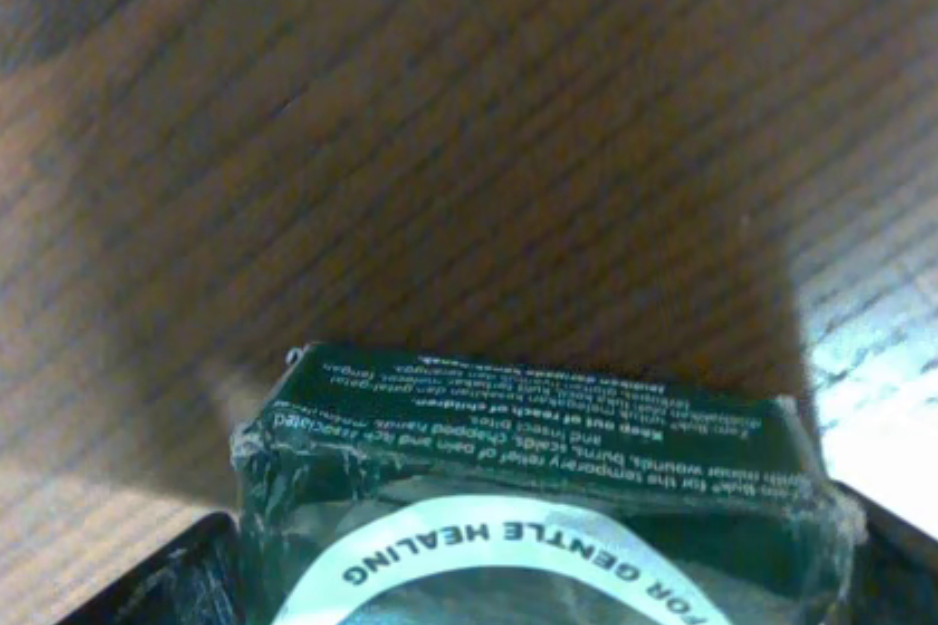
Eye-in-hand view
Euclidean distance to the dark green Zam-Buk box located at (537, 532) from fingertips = 2.6 cm
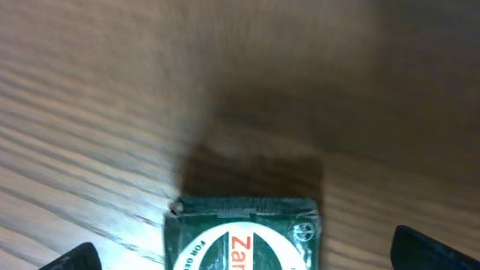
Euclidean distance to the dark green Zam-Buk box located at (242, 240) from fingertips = 1.7 cm
